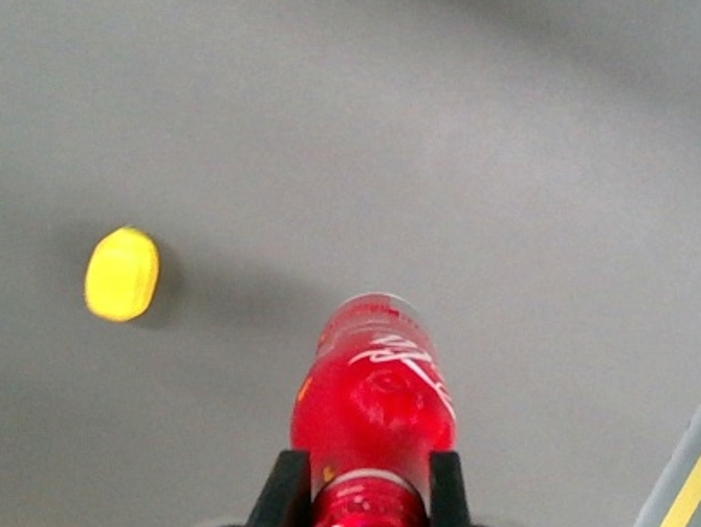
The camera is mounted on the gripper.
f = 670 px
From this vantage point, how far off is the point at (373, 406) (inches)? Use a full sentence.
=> From the viewpoint of this photo, the point at (373, 406) is 7 inches away.
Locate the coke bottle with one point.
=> (373, 396)
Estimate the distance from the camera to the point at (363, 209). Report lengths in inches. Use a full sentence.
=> From the viewpoint of this photo, the point at (363, 209) is 23 inches away.
